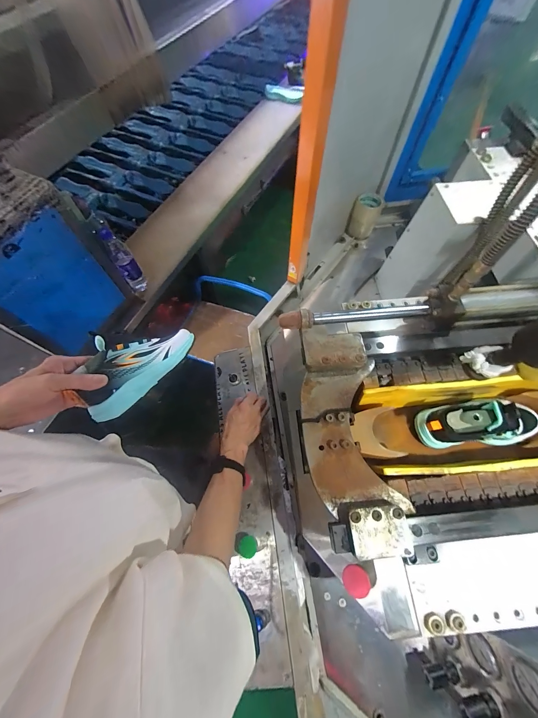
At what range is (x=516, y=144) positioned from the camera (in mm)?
689

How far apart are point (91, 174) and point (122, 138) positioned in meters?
0.318

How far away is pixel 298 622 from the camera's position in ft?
1.589

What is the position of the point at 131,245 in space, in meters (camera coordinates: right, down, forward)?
(-0.524, -0.431, 1.006)

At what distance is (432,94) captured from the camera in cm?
73.2

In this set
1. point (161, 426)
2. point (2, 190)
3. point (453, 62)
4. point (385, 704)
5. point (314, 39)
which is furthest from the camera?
point (161, 426)

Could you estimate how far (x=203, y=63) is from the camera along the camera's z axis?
5.359ft

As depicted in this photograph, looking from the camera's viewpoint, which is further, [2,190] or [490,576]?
[2,190]

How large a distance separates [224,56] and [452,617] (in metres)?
2.654

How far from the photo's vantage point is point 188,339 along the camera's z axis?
1.503ft

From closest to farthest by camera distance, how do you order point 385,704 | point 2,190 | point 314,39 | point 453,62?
point 314,39
point 385,704
point 2,190
point 453,62

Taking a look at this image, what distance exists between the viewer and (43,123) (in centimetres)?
68.0

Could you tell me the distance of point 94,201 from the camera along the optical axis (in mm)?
1237

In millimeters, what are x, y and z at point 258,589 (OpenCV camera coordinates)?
(-20, 446, 511)

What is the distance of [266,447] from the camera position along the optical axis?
0.609 metres

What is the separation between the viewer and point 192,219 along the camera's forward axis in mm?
1049

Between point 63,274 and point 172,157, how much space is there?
1.153 metres

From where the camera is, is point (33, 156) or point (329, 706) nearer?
point (329, 706)

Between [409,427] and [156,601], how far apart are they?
1.677 ft

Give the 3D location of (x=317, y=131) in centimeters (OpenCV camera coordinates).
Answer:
(9.3, -43.8, 50.8)

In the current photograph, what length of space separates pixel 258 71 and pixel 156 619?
2.548 m

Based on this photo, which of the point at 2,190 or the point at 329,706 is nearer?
the point at 329,706

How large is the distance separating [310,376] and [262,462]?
0.254 metres
